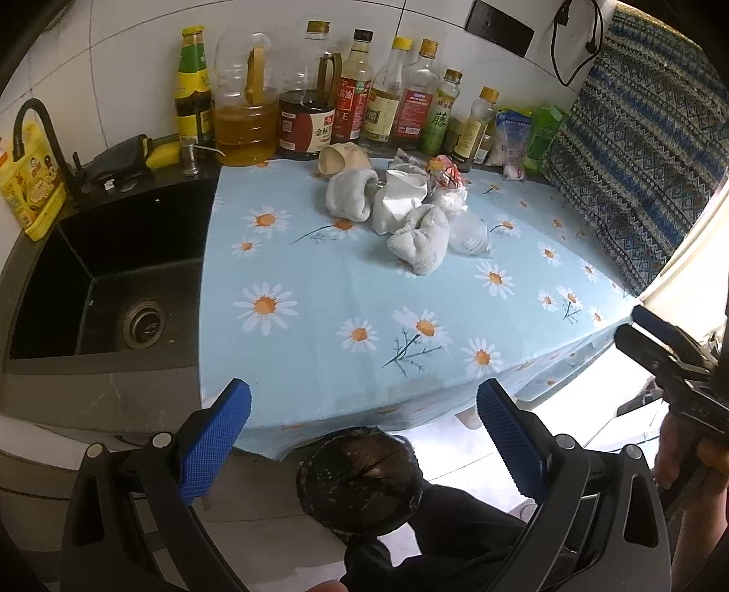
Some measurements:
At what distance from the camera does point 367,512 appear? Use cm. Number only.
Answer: 50.4
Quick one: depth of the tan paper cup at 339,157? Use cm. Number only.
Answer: 38.6
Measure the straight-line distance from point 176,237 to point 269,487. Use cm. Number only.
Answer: 89.4
